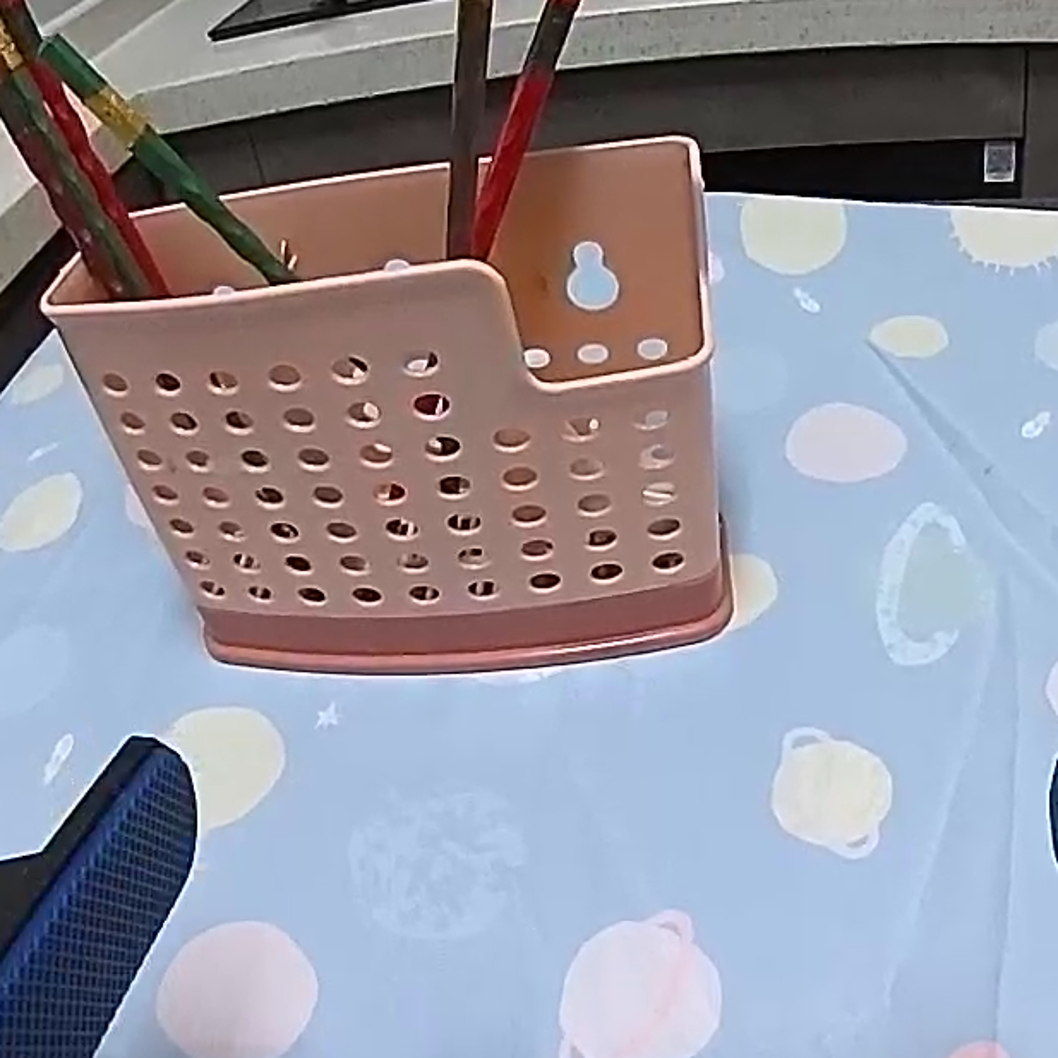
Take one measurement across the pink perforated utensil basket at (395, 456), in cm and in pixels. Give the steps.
Actual size: about 15.8 cm
Edge pixels: (364, 176), (424, 671)
Size in the image = sqrt((424 - 364)^2 + (671 - 176)^2) = 499 px
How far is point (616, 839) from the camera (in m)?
0.283
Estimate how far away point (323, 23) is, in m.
0.794
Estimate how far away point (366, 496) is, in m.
0.296
